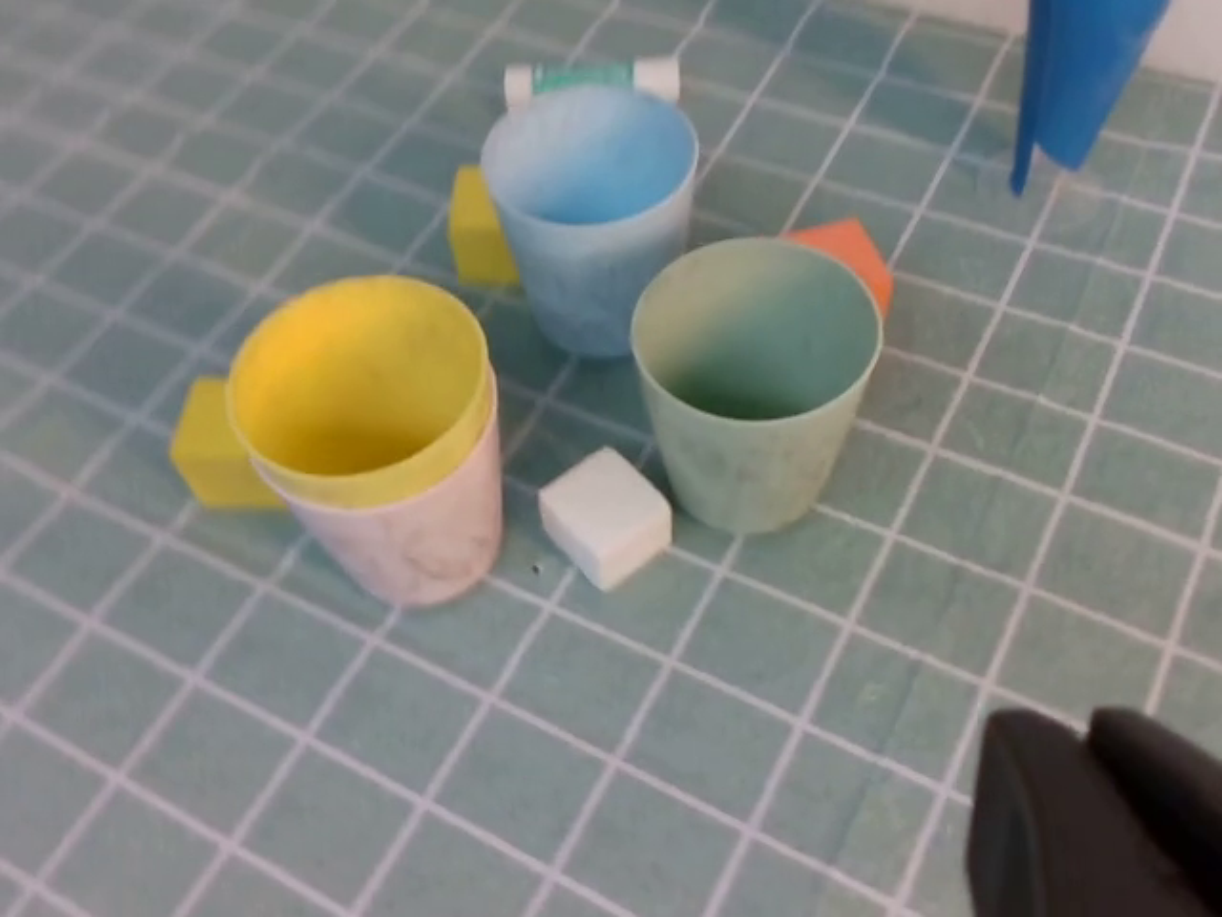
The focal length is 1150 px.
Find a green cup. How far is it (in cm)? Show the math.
Location: (757, 333)
Edge pixels: (687, 510), (792, 244)
Size in the image = √((792 − 687)² + (510 − 244)²) = 286 px
True size ≈ 10.2 cm
Distance from the camera = focal length × true size ÷ size in the image = 1150 × 10.2 ÷ 286 = 41.0 cm
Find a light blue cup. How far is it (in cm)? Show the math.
Location: (587, 167)
Edge pixels: (566, 348), (598, 86)
Size in the image = √((598 − 566)² + (348 − 86)²) = 264 px
True size ≈ 10.3 cm
Distance from the camera = focal length × true size ÷ size in the image = 1150 × 10.3 ÷ 264 = 44.9 cm
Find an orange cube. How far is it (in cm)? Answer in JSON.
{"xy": [846, 239], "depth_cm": 46.1}
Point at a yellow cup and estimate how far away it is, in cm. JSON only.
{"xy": [358, 383], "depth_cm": 39.2}
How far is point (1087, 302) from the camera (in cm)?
48.6
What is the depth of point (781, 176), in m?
0.542
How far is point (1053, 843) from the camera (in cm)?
8.6
